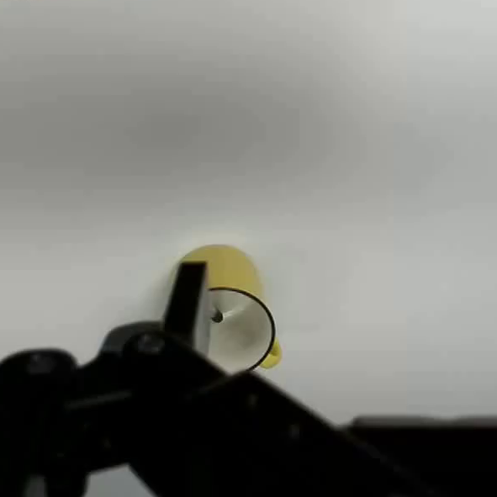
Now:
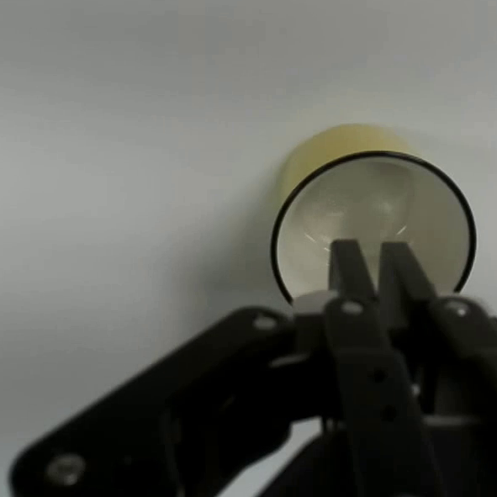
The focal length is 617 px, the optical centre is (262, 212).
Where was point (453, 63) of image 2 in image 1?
[254, 213]
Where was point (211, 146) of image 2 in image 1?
[117, 277]
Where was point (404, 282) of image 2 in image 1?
on the gripper
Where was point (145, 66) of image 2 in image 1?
[68, 241]
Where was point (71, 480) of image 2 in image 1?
on the gripper
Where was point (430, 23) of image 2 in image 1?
[236, 195]
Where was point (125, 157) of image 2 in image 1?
[64, 291]
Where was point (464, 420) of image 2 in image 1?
on the gripper
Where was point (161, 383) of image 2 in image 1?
on the gripper
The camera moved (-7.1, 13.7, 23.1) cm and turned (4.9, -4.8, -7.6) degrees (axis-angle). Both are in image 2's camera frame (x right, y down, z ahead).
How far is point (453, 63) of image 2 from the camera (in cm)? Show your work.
Match in image 1: (254, 213)
Lens distortion: small
Corrected for the turn = (254, 213) rotated by (-4.9, 4.8, 7.6) degrees = (302, 268)
Disparity in y = 268 - 63 = 205 px
Pixels from centre = 268 - 212 = 56 px
Depth = (focal length × move down - pixels from centre × move ahead) / disparity = (617 × 13.7 - 56 × 23.1) / 205 = (8452.9 - 1293.6) / 205 = 7159.3 / 205 = 34.9 cm
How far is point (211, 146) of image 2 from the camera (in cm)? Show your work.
Match in image 1: (117, 277)
Lens distortion: small
Corrected for the turn = (117, 277) rotated by (-4.9, 4.8, 7.6) degrees = (158, 313)
Disparity in y = 313 - 146 = 167 px
Pixels from centre = 313 - 212 = 101 px
Depth = (focal length × move down - pixels from centre × move ahead) / disparity = (617 × 13.7 - 101 × 23.1) / 167 = (8452.9 - 2333.1) / 167 = 6119.8 / 167 = 36.6 cm
